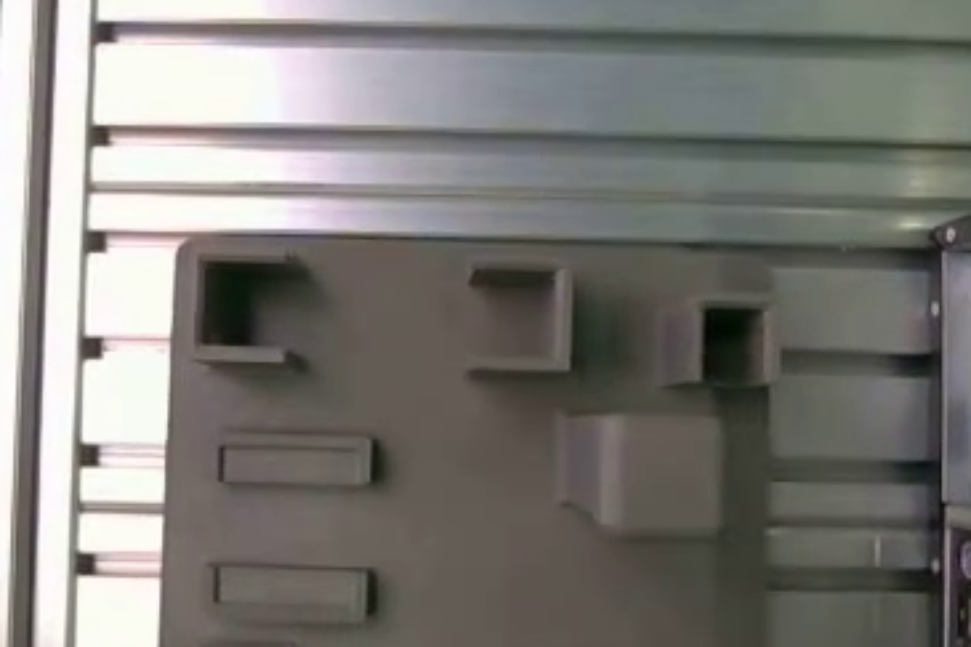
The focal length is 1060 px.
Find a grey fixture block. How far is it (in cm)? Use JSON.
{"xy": [642, 472], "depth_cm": 24.2}
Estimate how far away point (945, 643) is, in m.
0.371
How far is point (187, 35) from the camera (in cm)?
40.0
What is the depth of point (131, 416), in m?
0.390
